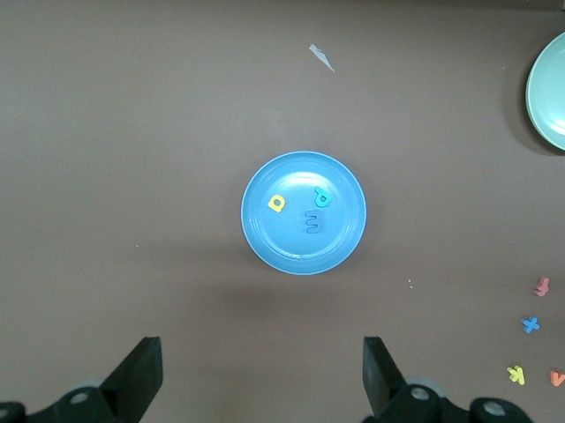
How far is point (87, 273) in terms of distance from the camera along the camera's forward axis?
0.571 metres

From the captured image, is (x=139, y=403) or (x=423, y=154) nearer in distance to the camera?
(x=139, y=403)

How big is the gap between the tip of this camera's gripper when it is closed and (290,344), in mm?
456

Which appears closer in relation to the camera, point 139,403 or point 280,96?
point 139,403

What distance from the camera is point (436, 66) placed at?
54.4 centimetres

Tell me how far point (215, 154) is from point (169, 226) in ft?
0.461

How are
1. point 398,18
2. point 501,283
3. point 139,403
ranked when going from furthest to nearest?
point 501,283 → point 398,18 → point 139,403

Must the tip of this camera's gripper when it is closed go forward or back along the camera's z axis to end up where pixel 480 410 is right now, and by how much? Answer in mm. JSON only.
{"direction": "back", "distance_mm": 69}

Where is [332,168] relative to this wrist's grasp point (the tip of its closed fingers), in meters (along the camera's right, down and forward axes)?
(0.085, -0.137, 0.382)

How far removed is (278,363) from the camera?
59.4 cm

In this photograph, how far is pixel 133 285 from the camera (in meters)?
0.574

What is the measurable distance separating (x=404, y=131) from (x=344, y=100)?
110 mm

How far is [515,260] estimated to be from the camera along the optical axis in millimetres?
583

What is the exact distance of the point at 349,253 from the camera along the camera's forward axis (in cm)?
54.7

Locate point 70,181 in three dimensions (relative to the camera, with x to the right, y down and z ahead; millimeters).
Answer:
(-351, -55, 554)

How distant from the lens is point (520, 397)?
0.609 meters

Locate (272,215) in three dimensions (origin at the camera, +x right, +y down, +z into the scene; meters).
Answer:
(-0.021, 0.000, 0.558)

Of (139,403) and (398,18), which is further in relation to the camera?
(398,18)

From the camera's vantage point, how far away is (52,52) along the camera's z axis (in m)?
0.531

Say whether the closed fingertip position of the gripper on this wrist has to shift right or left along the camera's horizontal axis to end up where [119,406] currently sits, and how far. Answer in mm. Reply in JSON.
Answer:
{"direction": "left", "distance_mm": 45}

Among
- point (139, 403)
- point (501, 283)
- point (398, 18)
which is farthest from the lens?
point (501, 283)

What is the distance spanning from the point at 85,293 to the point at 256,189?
1.123ft

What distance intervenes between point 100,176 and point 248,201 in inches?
9.72

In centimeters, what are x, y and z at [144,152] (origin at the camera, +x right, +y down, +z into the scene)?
(-22.8, -10.3, 55.1)

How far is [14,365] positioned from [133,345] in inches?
8.18

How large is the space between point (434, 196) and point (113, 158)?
0.531 m

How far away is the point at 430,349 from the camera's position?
597 millimetres
